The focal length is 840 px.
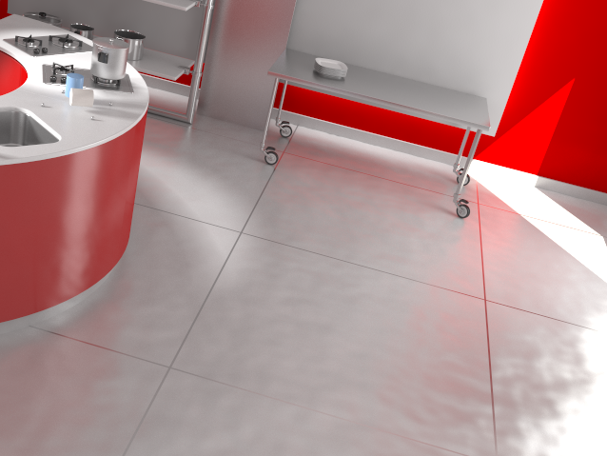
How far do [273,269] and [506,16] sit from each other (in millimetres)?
2779

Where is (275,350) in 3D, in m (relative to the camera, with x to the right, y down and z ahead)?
(-0.14, 0.60, 4.09)

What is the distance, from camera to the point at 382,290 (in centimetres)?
488

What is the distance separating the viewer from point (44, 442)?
3.17 meters

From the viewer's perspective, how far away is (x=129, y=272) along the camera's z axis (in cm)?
442

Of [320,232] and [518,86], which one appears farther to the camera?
[518,86]

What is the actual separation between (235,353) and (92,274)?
2.59 ft

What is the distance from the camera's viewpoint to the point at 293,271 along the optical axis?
4.84 m

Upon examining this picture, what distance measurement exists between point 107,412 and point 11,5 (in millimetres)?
4491

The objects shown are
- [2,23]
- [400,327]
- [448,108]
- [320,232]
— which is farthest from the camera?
[448,108]

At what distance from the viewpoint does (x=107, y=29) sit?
6710 millimetres

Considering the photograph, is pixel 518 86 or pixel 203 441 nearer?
pixel 203 441

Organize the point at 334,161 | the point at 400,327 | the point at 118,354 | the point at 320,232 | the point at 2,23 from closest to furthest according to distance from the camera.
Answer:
1. the point at 118,354
2. the point at 400,327
3. the point at 2,23
4. the point at 320,232
5. the point at 334,161

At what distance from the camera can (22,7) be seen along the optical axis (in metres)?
6.74

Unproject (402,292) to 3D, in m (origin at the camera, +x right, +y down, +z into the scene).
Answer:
(0.57, 0.37, 4.91)

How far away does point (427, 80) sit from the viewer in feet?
21.4

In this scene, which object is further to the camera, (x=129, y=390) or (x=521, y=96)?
(x=521, y=96)

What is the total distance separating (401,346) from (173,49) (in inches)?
135

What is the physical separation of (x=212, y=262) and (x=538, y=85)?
130 inches

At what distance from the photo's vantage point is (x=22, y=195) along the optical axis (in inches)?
134

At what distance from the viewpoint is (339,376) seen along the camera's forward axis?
4021mm

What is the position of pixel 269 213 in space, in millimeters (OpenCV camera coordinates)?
(-220, -91, 5456)

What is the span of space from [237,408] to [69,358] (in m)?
0.78
